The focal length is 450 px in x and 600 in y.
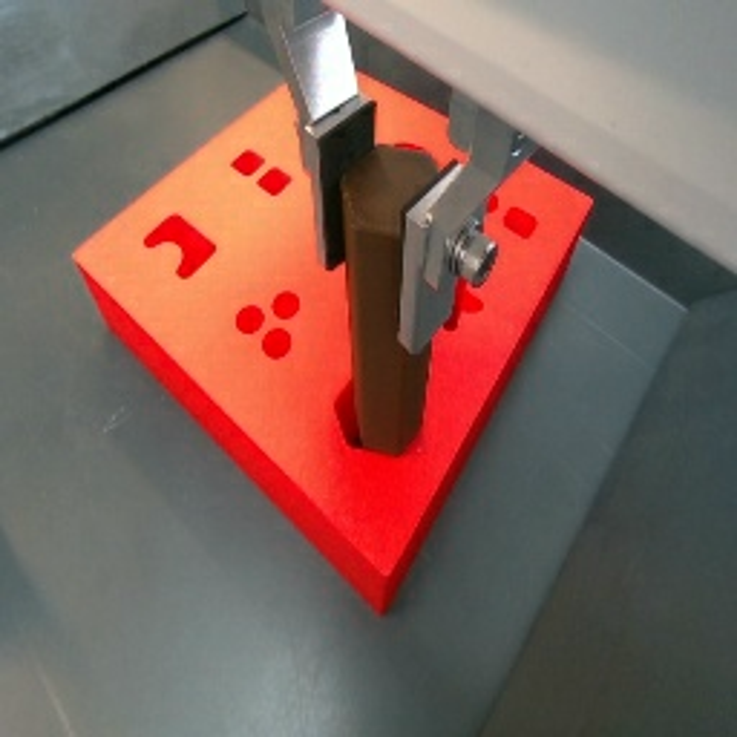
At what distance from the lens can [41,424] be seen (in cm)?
26.8

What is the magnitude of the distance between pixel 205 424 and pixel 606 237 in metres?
0.299

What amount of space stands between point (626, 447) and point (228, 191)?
0.268 meters

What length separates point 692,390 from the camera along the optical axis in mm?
254

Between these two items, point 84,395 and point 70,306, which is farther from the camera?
point 70,306

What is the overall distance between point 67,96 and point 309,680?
1.441ft

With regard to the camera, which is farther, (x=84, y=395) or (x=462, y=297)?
(x=84, y=395)

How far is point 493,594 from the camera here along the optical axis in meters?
0.226

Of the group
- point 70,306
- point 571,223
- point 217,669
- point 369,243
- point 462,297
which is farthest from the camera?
point 70,306

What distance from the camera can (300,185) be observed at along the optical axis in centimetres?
29.0

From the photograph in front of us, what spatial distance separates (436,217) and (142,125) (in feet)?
1.300

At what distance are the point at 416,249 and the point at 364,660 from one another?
159mm

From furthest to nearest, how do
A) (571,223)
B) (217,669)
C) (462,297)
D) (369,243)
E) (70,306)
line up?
(70,306), (571,223), (462,297), (217,669), (369,243)

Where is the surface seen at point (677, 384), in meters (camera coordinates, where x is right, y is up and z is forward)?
(0.190, -0.007, 0.265)

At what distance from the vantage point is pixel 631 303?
31.6 centimetres

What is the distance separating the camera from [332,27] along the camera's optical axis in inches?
5.01

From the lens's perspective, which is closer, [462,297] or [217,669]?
[217,669]

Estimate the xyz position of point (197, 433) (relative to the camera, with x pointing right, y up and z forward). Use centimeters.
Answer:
(-9.7, -2.9, 26.6)

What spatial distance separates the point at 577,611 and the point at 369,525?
0.104 meters

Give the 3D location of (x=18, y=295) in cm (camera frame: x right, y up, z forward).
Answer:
(-24.2, 3.9, 31.5)

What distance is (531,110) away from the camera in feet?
0.236

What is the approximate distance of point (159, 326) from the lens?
0.237m

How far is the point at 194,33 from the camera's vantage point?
473mm
